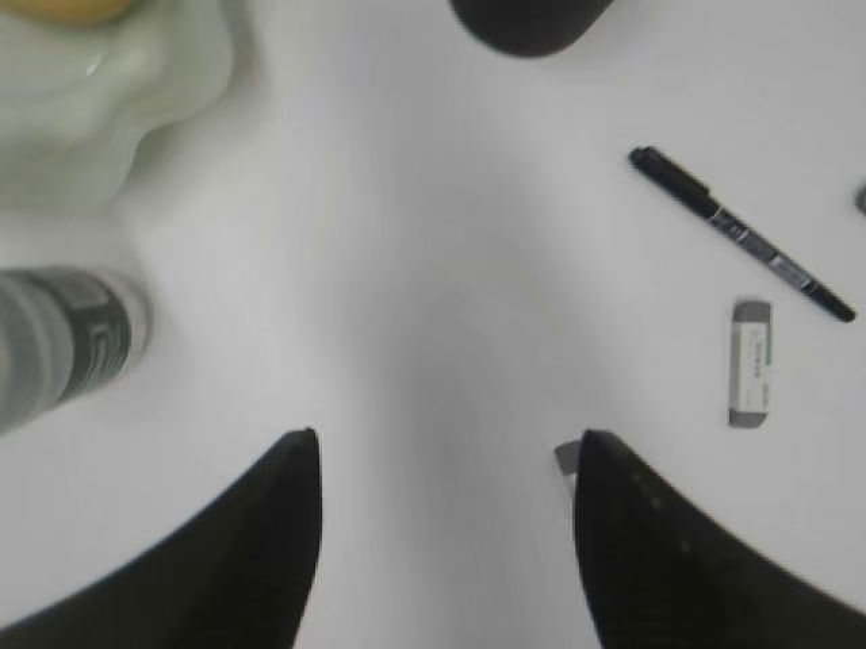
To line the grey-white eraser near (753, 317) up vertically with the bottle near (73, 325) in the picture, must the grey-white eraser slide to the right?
No
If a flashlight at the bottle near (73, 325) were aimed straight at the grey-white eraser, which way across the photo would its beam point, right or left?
Right
